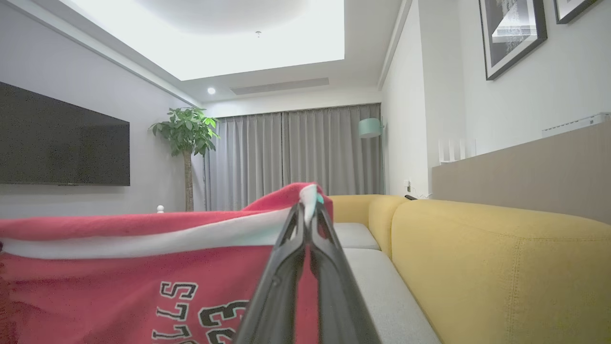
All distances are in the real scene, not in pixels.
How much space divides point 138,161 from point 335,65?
2691 millimetres

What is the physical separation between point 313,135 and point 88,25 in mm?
2812

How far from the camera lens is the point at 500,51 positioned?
1.137 m

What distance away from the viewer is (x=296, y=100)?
376.4 centimetres

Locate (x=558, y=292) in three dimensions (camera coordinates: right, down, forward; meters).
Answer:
(0.437, 0.174, 0.383)

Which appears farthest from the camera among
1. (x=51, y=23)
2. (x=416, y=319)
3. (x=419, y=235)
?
(x=51, y=23)

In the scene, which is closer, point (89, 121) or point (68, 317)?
point (68, 317)

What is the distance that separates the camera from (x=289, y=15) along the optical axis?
2114 mm

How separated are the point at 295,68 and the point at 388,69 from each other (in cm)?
118.5

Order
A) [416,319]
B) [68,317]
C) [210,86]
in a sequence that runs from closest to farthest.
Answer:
[68,317] → [416,319] → [210,86]

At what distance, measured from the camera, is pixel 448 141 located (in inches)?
62.20

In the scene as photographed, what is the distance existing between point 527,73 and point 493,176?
533 millimetres

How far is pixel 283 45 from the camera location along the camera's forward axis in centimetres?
256.4

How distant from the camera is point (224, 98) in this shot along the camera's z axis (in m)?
3.928

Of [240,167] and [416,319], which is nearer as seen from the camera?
[416,319]

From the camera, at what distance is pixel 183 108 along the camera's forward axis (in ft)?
11.474

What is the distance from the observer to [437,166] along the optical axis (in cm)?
152.7

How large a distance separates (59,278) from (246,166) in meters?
3.884

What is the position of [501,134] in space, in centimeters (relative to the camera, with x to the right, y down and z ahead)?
(104.9, -30.6, 123.2)

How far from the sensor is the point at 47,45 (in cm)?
185.3

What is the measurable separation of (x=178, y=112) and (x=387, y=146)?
2889mm

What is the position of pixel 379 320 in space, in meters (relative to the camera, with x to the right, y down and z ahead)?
(0.214, 0.375, 0.677)

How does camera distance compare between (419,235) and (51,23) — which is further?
(51,23)
